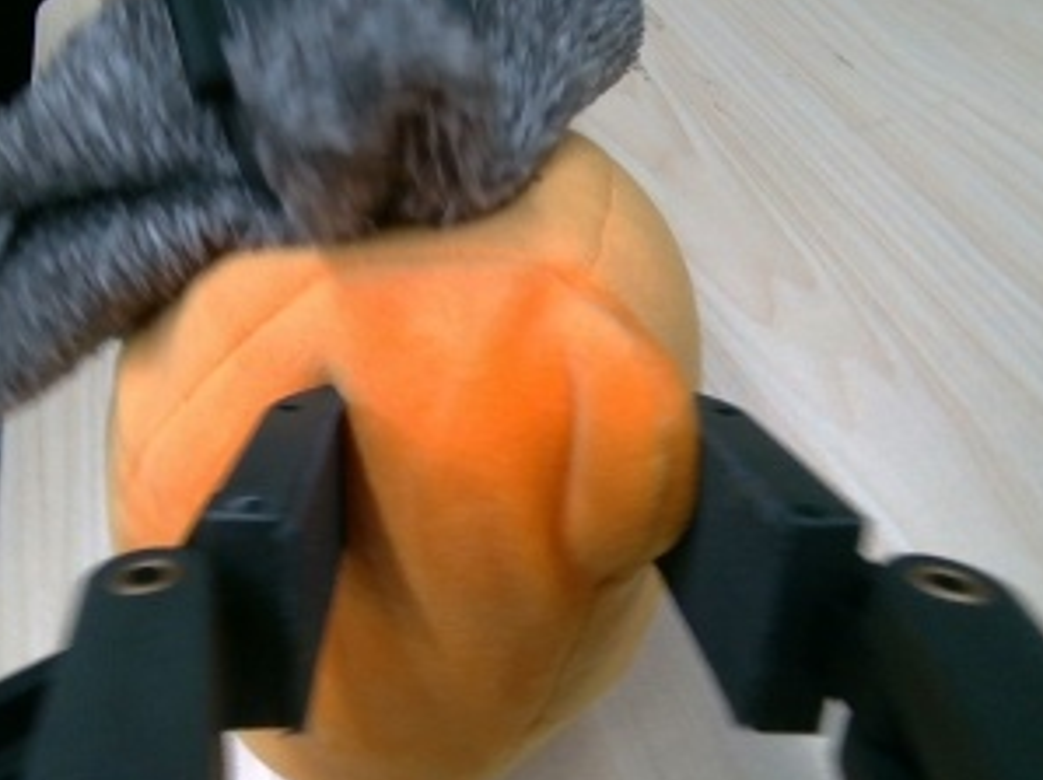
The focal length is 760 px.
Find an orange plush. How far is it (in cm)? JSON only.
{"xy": [498, 334], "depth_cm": 10.4}
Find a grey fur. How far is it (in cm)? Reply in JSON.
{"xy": [411, 103], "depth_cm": 10.1}
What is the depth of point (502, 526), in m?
0.101
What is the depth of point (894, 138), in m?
0.287
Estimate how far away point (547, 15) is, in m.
0.129
